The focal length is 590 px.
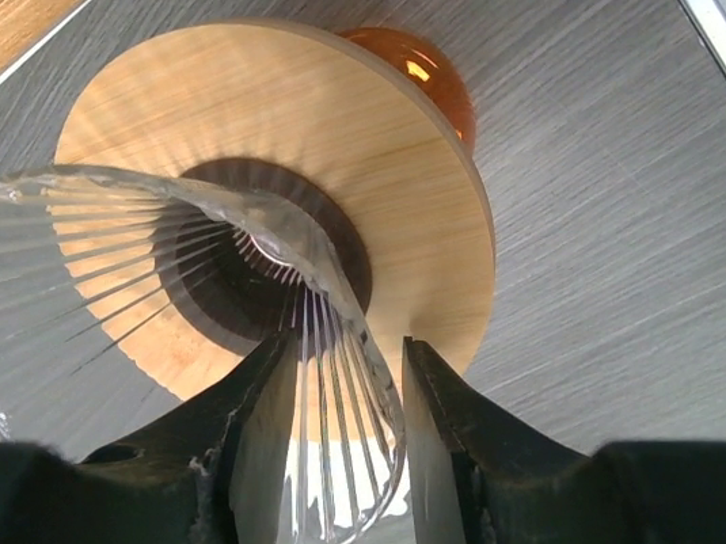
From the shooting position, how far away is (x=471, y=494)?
0.064 m

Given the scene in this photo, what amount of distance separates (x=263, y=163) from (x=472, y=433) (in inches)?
3.15

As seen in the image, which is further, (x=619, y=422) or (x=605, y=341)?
(x=619, y=422)

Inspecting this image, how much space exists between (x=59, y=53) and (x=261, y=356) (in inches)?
9.83

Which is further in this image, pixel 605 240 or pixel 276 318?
pixel 605 240

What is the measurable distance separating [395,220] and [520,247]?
167 mm

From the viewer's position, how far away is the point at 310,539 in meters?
0.142

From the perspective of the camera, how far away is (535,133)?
259mm

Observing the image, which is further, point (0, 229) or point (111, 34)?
point (111, 34)

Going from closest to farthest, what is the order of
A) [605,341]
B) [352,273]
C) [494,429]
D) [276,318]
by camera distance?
[494,429] < [352,273] < [276,318] < [605,341]

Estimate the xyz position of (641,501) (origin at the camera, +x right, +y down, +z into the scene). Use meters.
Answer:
(0.016, 0.013, 0.034)

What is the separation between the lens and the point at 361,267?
0.465 feet

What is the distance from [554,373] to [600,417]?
0.039 m

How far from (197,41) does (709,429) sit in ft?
1.050

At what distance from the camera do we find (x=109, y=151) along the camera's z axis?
142 mm

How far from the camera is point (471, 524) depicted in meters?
0.063

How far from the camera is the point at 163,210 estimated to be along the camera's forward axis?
15.2 centimetres

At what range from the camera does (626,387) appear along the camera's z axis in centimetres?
31.3

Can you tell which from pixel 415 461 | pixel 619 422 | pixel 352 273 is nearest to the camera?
pixel 415 461

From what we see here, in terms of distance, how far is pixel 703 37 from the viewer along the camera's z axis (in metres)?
0.230

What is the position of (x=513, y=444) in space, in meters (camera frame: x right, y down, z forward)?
(0.020, 0.023, 0.078)

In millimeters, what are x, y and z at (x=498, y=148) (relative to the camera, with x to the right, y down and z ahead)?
(61, -56, 265)

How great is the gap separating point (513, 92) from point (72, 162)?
18.0 centimetres
